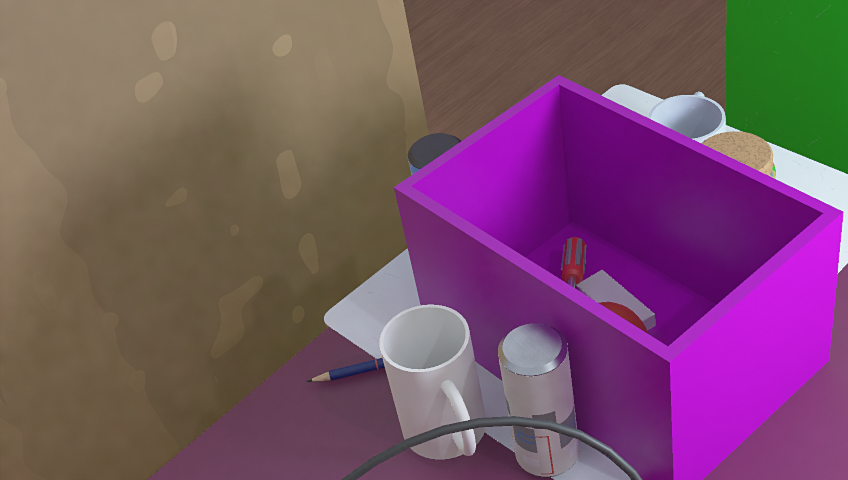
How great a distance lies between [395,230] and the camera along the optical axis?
1.75 metres

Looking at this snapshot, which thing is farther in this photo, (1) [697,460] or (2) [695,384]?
(1) [697,460]

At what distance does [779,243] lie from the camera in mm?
985

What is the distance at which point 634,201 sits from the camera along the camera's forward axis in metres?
1.11

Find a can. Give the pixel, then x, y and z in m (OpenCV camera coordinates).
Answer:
(539, 396), at (0.087, 0.118, 0.921)

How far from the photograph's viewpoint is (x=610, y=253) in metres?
1.17

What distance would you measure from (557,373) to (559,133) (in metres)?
0.30

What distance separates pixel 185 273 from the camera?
1.48 metres

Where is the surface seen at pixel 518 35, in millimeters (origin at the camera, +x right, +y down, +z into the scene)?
(225, -487, 2896)

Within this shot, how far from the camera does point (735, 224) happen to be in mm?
1015

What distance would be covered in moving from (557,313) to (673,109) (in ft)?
1.19

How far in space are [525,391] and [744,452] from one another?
7.90 inches

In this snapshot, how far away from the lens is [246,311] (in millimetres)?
1589

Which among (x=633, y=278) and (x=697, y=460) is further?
(x=633, y=278)

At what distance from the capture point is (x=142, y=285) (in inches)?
56.64

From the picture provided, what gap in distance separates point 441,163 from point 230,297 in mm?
594

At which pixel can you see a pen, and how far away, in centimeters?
(350,370), 110.3 centimeters

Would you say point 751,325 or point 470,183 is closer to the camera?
point 751,325

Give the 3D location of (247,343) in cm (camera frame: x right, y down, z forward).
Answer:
(-23.4, 13.7, 161.4)
